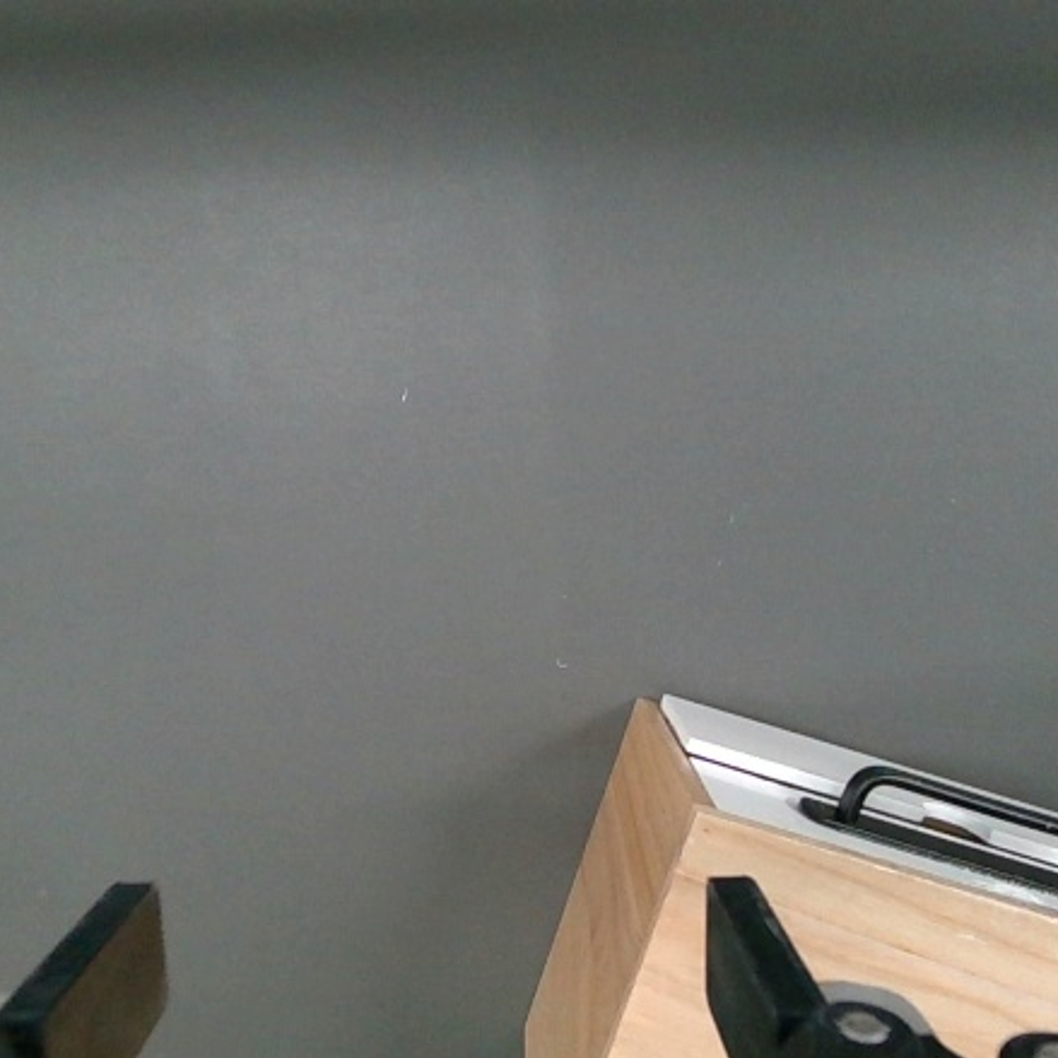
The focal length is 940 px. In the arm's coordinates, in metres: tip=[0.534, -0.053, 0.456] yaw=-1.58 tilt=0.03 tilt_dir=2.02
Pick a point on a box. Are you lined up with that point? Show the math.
Box: pixel (900, 943)
Where the gripper would land: (502, 611)
Error right in the picture ~ 0.185 m
Error up in the picture ~ -0.131 m
Picture right, in the arm's axes = (cos(yaw), sin(yaw)) = (cos(-1.58), sin(-1.58)) = (-0.009, -1.000)
Picture up, in the arm's axes = (-sin(yaw), cos(yaw)) = (1.000, -0.009)
Move = error right * picture right + error up * picture up = 0.185 * (-0.009, -1.000) + (-0.131) * (1.000, -0.009) = (-0.133, -0.184) m
Goal = tip + move = (0.534, -0.053) + (-0.133, -0.184) = (0.401, -0.237) m
Length of the move = sqrt((-0.133)**2 + (-0.184)**2) = 0.227 m
Lined up (within 0.02 m)? 0.227 >= 0.02, so no
